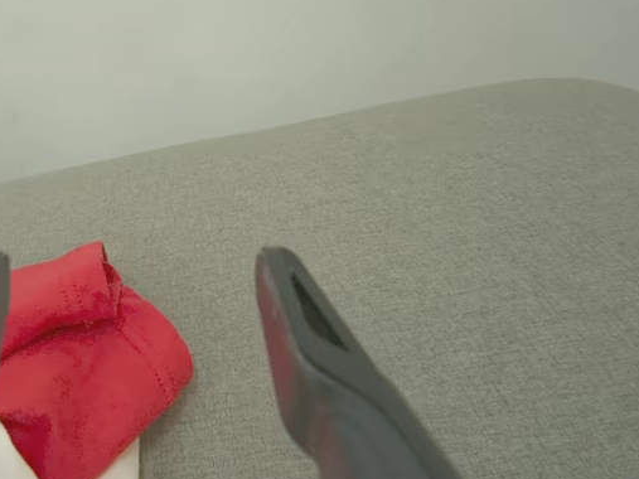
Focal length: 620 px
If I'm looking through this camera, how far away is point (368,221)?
Approximately 13.6 inches.
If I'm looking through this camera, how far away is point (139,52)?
Approximately 23.3 inches.
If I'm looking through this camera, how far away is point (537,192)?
Approximately 14.5 inches.
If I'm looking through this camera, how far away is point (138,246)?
Approximately 13.2 inches.
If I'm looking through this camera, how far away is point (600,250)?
Approximately 12.8 inches.
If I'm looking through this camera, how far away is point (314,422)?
Approximately 3.4 inches.
